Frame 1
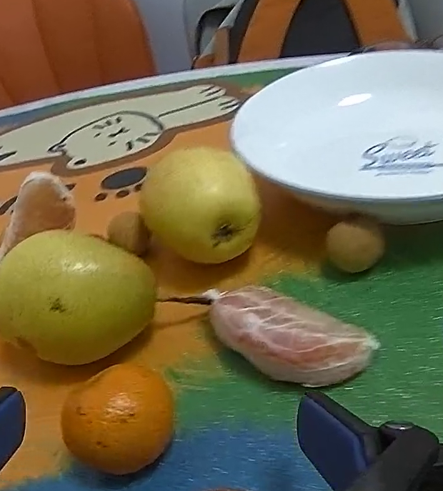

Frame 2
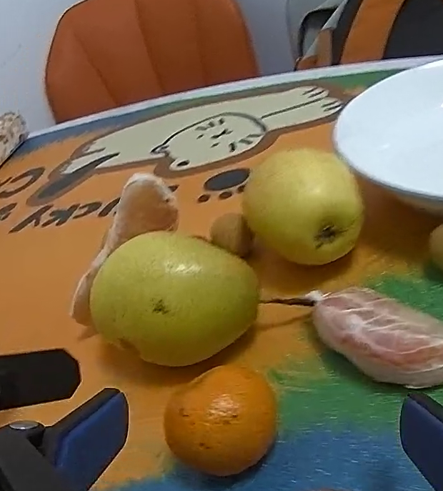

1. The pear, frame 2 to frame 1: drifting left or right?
left
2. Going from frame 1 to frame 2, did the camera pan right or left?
left
